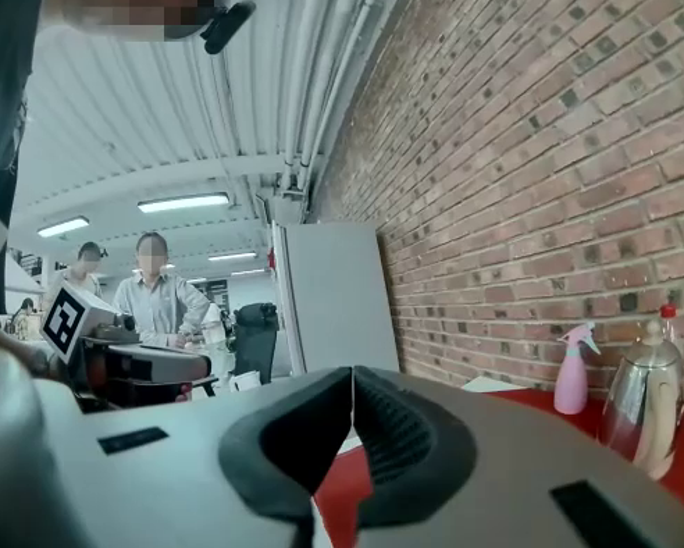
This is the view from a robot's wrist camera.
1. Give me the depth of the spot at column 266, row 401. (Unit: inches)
It's roughly 2.9 inches from the lens.
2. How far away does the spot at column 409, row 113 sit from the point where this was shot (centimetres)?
Its depth is about 77.8 centimetres.
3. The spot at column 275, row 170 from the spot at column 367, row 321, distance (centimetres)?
They're about 211.7 centimetres apart.
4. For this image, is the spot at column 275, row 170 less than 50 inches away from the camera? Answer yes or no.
no
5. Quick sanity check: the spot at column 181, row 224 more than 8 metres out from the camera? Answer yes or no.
no
